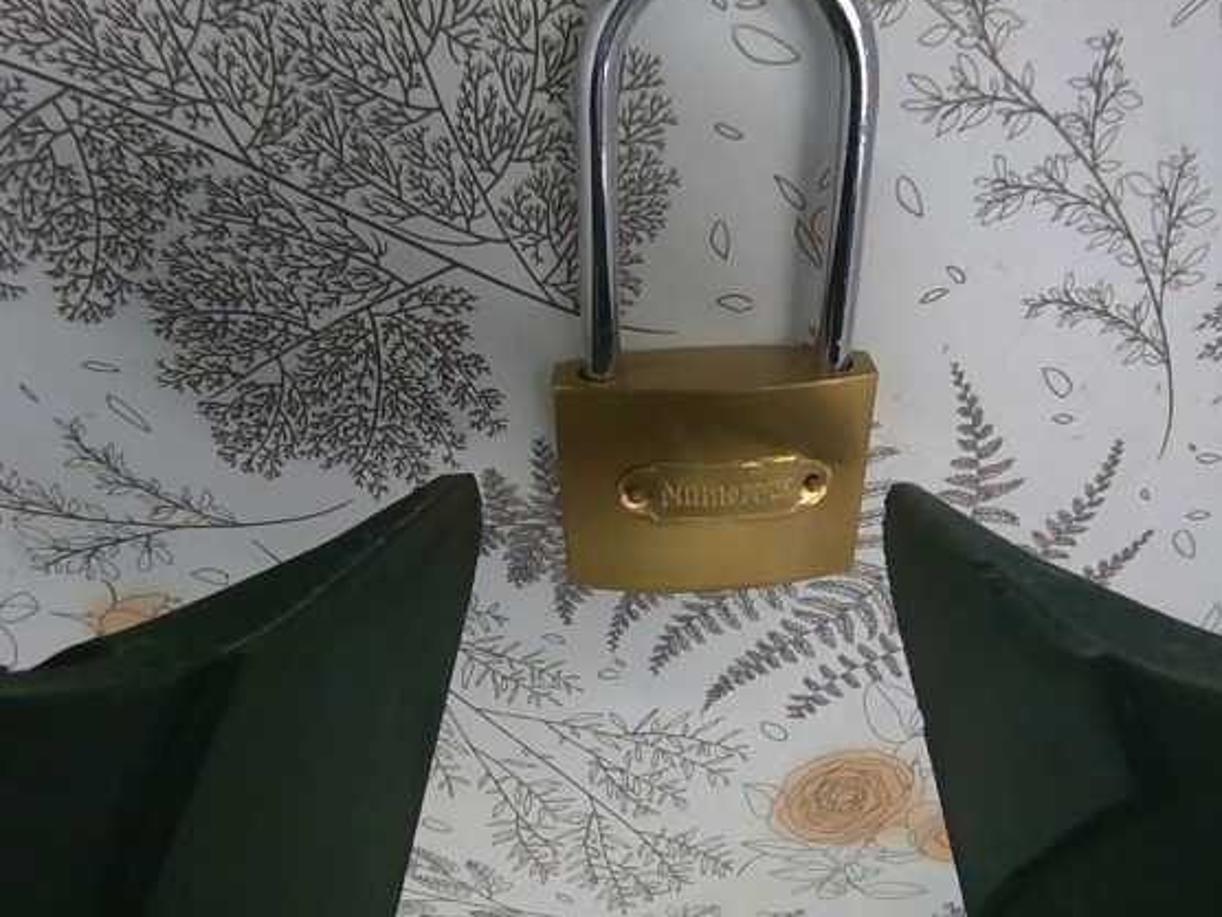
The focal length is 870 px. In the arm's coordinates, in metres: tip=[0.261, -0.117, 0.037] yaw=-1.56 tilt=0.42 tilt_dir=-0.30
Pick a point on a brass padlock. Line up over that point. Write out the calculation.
Brass padlock: at (711, 465)
Going straight down, the gripper lands at: (672, 476)
Gap right in the image ≈ 0.007 m
Gap up in the image ≈ 0.002 m
Image right, in the arm's axes = (cos(yaw), sin(yaw)) = (cos(-1.56), sin(-1.56)) = (0.011, -1.000)
Image up, in the arm's axes = (-sin(yaw), cos(yaw)) = (1.000, 0.011)
Move = gap right · image right + gap up · image up = 0.007 · (0.011, -1.000) + 0.002 · (1.000, 0.011) = (0.002, -0.007) m
Goal = tip + move = (0.261, -0.117) + (0.002, -0.007) = (0.263, -0.124) m
Length of the move = √(0.002² + (-0.007)²) = 0.007 m
Lined up to begin with (within 0.02 m)? 0.007 < 0.02, so yes
